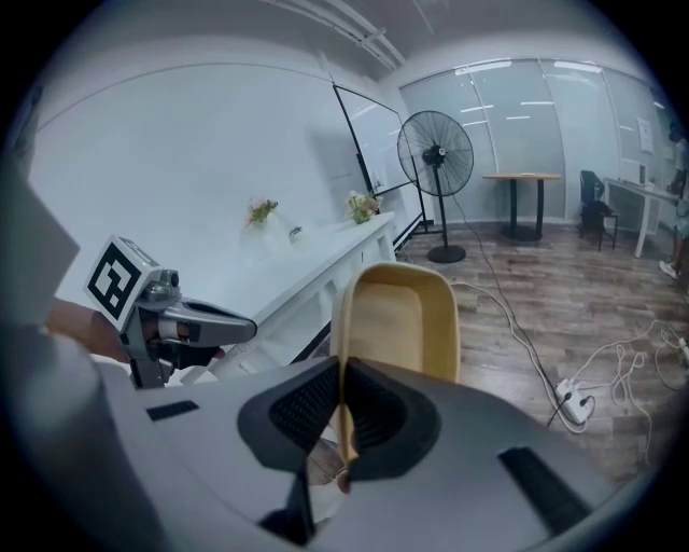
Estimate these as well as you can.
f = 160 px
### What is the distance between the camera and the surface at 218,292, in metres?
0.612 metres

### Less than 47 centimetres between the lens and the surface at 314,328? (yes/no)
no

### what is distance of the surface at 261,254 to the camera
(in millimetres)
851 millimetres

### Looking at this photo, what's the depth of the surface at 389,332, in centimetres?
15.2 centimetres

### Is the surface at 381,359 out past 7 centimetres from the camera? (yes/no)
yes

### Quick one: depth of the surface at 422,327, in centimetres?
15.6 centimetres

